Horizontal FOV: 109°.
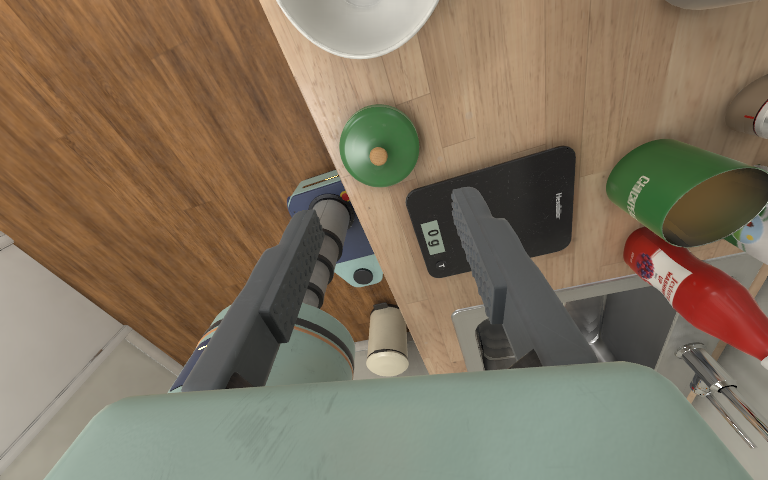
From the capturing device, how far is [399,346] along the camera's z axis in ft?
5.332

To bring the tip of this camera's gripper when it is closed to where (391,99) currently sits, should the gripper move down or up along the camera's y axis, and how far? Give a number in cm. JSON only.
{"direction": "up", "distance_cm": 15.0}

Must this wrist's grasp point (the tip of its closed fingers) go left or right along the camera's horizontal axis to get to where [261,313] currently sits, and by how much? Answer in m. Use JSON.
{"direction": "left", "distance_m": 0.036}

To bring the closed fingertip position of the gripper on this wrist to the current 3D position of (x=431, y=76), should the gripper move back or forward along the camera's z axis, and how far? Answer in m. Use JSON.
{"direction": "forward", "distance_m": 0.180}

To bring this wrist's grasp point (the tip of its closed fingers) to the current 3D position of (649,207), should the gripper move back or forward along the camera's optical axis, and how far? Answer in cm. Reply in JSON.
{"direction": "forward", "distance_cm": 18.2}

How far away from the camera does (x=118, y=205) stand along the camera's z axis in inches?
57.86

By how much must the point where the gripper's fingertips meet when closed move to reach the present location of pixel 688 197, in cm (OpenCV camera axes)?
(39.2, -3.9, 22.5)

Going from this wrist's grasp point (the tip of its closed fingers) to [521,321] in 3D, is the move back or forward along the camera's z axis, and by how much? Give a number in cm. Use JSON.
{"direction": "back", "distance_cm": 6.9}

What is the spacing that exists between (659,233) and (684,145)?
0.354ft

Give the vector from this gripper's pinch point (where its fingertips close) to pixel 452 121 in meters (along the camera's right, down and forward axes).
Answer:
(0.083, -0.130, 0.207)

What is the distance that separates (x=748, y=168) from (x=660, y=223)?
0.300ft

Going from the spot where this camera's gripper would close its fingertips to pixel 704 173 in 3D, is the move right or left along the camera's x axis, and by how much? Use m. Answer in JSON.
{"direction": "right", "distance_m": 0.319}

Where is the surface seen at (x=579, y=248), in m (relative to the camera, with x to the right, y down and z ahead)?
(0.314, 0.014, 0.448)

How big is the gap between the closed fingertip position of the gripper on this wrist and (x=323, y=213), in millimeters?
941

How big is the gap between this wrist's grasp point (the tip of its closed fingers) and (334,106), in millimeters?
255

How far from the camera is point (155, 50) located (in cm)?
107.0

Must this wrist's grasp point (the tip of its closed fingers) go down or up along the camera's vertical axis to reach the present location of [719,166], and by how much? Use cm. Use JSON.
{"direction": "up", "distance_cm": 5.7}

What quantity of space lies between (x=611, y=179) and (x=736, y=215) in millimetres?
121

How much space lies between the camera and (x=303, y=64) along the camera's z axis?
1.018ft

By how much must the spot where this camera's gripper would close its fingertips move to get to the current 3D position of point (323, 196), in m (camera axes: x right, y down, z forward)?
(-0.248, -0.162, 1.006)
